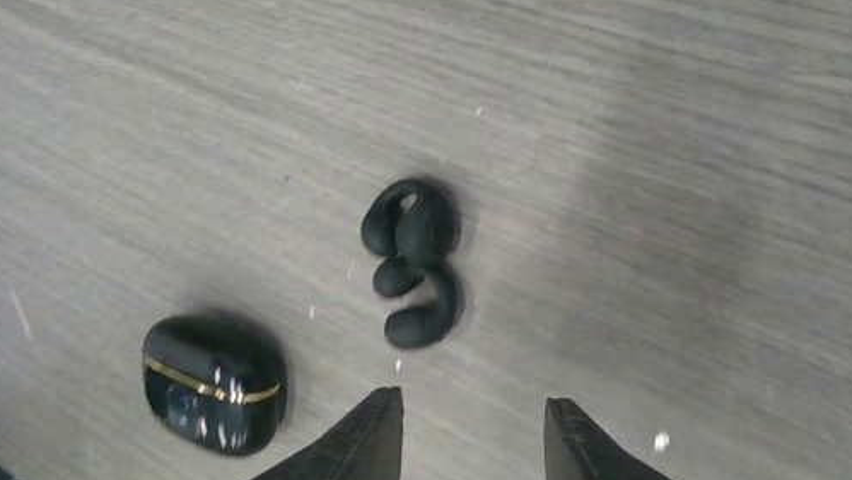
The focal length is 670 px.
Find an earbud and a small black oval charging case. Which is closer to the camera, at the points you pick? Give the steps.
Earbud: pixel (417, 327), depth ≈ 18.1 cm
Small black oval charging case: pixel (212, 369), depth ≈ 21.1 cm
Depths: 18.1 < 21.1
Closer: earbud
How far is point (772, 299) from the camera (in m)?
0.15
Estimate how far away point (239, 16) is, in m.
0.19
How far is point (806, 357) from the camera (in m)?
0.15
